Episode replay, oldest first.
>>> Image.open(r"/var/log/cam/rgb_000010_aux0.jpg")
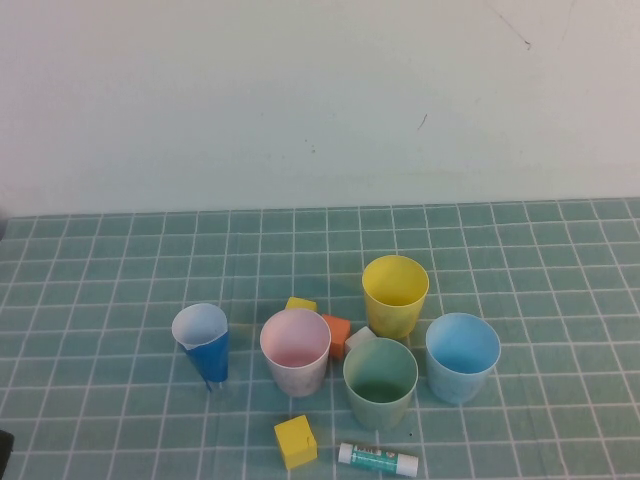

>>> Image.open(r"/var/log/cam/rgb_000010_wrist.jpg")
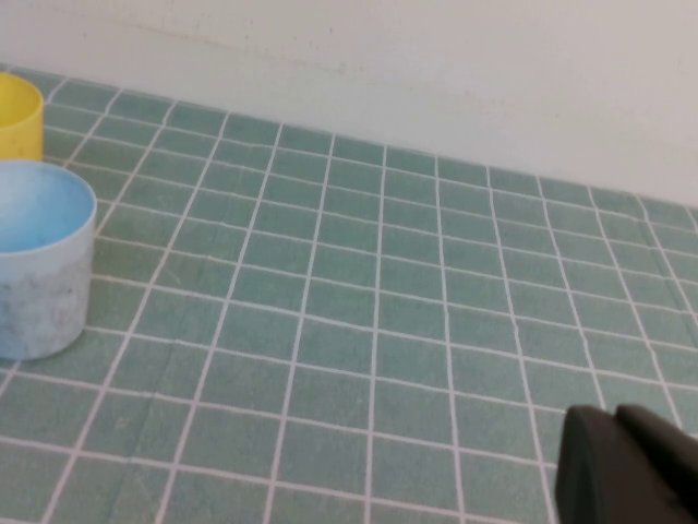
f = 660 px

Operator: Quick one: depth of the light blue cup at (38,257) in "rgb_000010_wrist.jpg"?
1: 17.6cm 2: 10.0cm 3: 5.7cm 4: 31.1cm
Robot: 4
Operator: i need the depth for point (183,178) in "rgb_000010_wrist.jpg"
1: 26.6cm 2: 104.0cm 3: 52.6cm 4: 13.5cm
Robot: 3
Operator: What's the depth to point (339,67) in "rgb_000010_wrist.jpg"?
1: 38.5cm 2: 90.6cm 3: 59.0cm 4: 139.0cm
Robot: 3
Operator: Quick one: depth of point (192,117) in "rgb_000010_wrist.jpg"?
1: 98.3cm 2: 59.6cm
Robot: 2
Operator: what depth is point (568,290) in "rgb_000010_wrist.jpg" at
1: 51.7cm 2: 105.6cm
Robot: 1
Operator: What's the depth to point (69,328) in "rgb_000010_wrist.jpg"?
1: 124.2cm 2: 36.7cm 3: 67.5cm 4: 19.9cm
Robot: 2
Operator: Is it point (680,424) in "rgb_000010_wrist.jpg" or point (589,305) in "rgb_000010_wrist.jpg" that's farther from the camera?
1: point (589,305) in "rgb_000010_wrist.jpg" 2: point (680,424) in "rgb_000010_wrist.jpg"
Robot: 1
